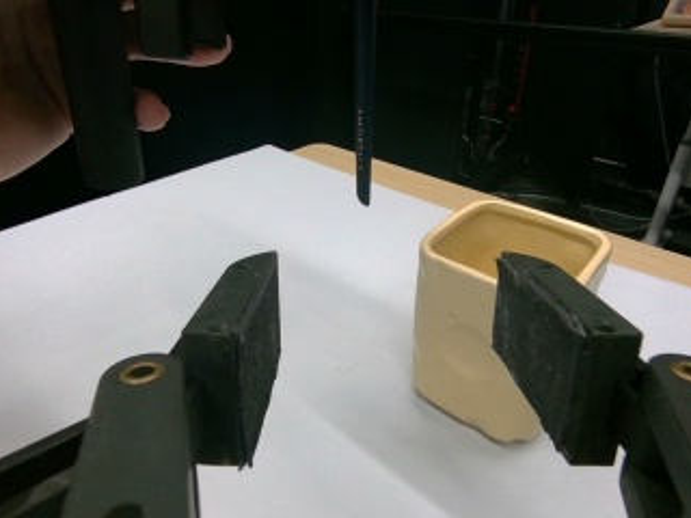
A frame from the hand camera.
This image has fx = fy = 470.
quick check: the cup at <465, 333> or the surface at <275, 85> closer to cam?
The cup at <465, 333>.

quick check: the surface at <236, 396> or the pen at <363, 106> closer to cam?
The surface at <236, 396>.

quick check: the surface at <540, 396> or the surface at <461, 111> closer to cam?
The surface at <540, 396>.

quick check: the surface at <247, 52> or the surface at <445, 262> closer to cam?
The surface at <445, 262>.

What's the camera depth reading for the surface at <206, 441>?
73mm.

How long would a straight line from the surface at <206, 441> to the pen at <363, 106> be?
127mm.

